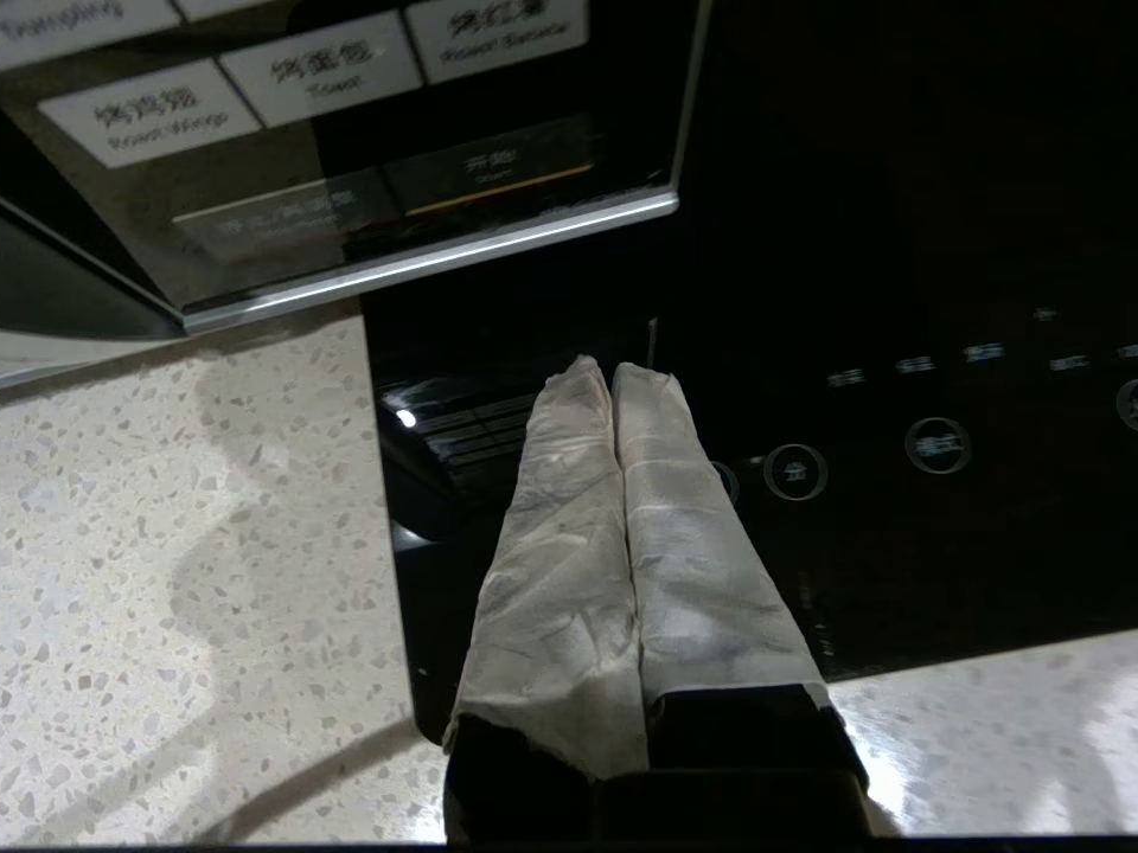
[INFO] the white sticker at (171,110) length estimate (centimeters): 2.2
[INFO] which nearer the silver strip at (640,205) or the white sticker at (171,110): white sticker
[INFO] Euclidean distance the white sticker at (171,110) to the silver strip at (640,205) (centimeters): 8.7
